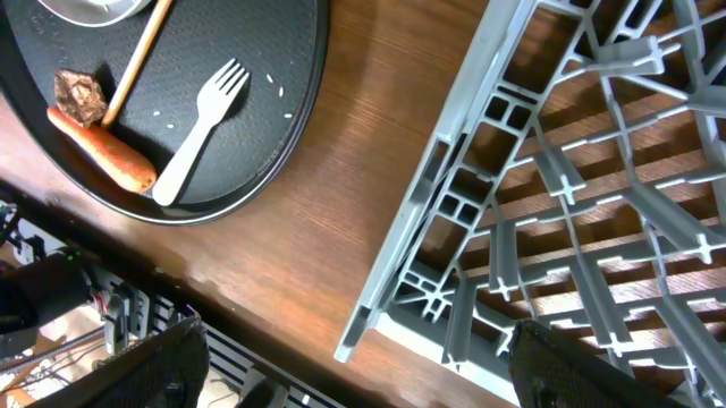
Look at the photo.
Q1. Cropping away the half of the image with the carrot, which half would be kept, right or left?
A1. right

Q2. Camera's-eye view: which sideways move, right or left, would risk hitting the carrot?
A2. left

